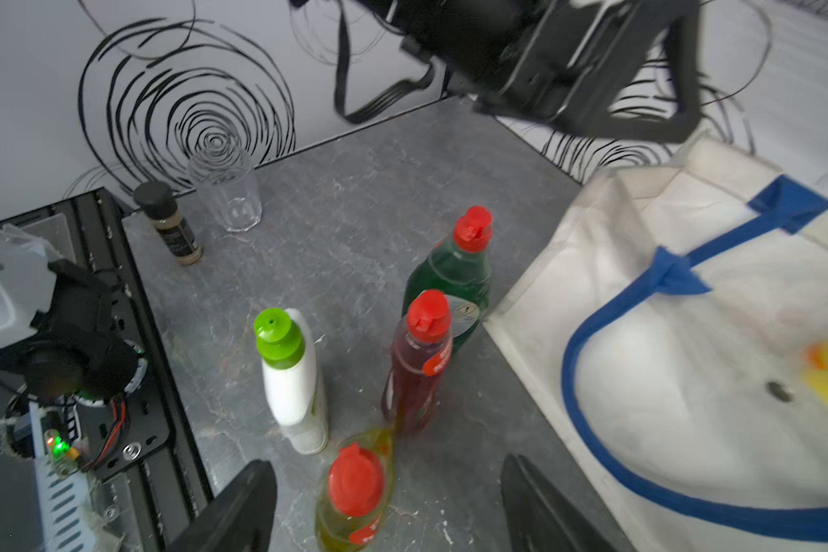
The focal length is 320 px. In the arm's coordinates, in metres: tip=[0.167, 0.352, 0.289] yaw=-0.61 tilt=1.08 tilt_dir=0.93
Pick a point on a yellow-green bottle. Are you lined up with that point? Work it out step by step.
Yellow-green bottle: pixel (353, 505)
Where the gripper would land if lowered vertically: (381, 496)
Error right in the image ≈ -0.014 m
Error up in the image ≈ -0.003 m
Image right, in the arm's axes = (cos(yaw), sin(yaw)) = (cos(-0.61), sin(-0.61)) = (0.820, -0.573)
Image up, in the arm's axes = (-sin(yaw), cos(yaw)) = (0.573, 0.820)
Move = error right · image right + error up · image up = -0.014 · (0.820, -0.573) + (-0.003) · (0.573, 0.820) = (-0.013, 0.006) m
Target = tip + move = (0.167, 0.352) + (-0.013, 0.006) = (0.154, 0.358) m
Length of the move = √((-0.013)² + 0.006²) = 0.014 m
Lined up (within 0.02 m)? 0.014 < 0.02, so yes
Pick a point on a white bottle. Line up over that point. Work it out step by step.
White bottle: pixel (293, 381)
Where the gripper would land if lowered vertically: (381, 496)
Error right in the image ≈ -0.062 m
Error up in the image ≈ 0.066 m
Image right, in the arm's axes = (cos(yaw), sin(yaw)) = (cos(-0.61), sin(-0.61)) = (0.820, -0.573)
Image up, in the arm's axes = (-sin(yaw), cos(yaw)) = (0.573, 0.820)
Move = error right · image right + error up · image up = -0.062 · (0.820, -0.573) + 0.066 · (0.573, 0.820) = (-0.013, 0.090) m
Target = tip + move = (0.167, 0.352) + (-0.013, 0.090) = (0.154, 0.442) m
Length of the move = √((-0.013)² + 0.090²) = 0.091 m
Lined up already (within 0.02 m)? 0.091 ≥ 0.02, so no
